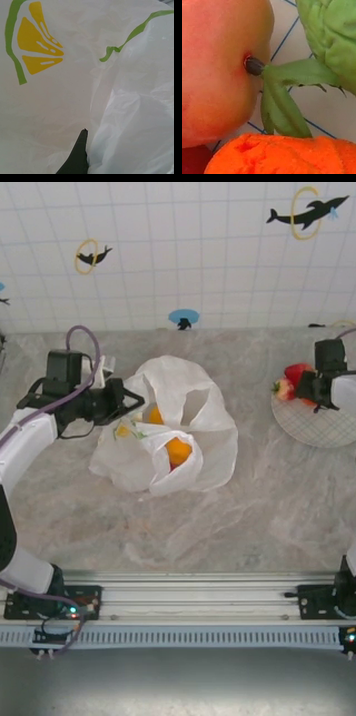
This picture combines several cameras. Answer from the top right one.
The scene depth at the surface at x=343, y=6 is 0.071 m.
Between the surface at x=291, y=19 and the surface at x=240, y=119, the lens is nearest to the surface at x=240, y=119.
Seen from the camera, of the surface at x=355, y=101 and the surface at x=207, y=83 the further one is the surface at x=355, y=101.
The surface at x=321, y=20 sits 0.077 m from the camera.
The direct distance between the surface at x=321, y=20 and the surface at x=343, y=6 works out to 0.008 m.
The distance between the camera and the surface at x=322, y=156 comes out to 0.071 m.
